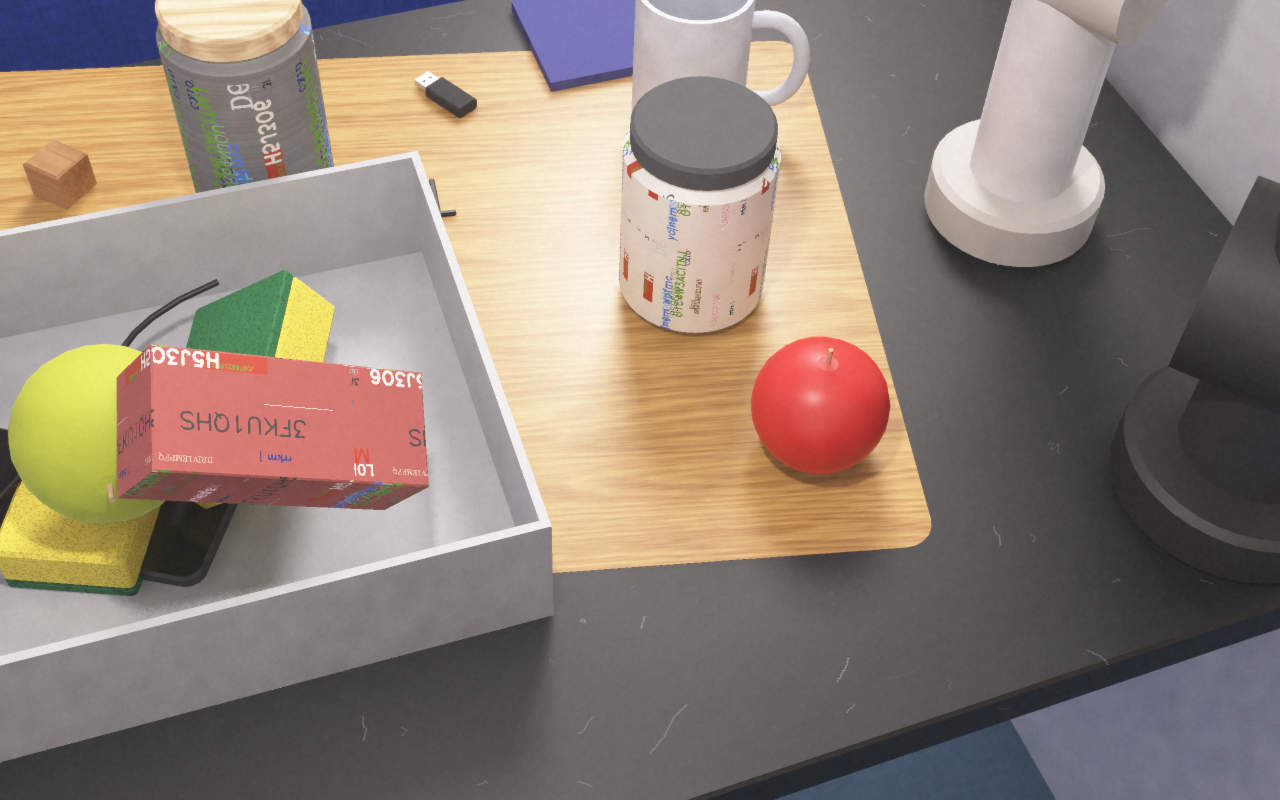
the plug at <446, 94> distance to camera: 0.969 metres
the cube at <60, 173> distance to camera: 0.886 metres
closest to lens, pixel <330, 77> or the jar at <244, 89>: The jar at <244, 89>
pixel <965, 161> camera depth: 0.905 metres
